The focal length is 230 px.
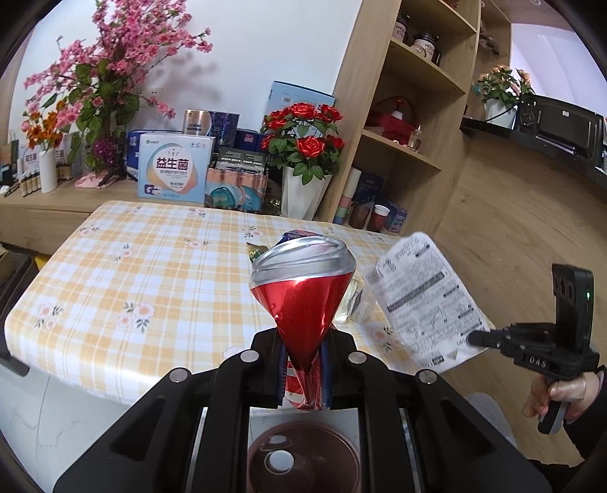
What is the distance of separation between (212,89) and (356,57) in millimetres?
623

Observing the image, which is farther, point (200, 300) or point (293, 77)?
point (293, 77)

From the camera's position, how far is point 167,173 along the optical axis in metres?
0.687

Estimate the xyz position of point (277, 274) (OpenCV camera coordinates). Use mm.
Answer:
(-10, 9, 95)

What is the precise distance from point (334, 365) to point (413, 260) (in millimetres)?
192

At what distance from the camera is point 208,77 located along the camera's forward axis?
2.441 ft

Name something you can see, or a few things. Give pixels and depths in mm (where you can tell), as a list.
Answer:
- brown round bin (304, 455)
- crushed red drink can (304, 300): 89 mm

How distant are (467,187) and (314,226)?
698mm

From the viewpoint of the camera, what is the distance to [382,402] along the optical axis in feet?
0.173

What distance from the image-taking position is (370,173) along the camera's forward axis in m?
1.115

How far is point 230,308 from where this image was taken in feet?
1.249

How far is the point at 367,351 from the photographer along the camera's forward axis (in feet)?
1.221

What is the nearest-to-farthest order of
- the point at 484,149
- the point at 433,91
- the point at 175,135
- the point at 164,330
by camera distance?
the point at 164,330
the point at 175,135
the point at 484,149
the point at 433,91

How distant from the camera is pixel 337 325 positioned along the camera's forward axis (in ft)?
1.357

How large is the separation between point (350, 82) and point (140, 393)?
1.065 metres

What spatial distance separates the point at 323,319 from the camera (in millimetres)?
89

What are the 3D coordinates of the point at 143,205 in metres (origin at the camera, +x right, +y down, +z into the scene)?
(-0.495, -0.146, 0.596)

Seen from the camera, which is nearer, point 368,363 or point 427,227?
point 368,363
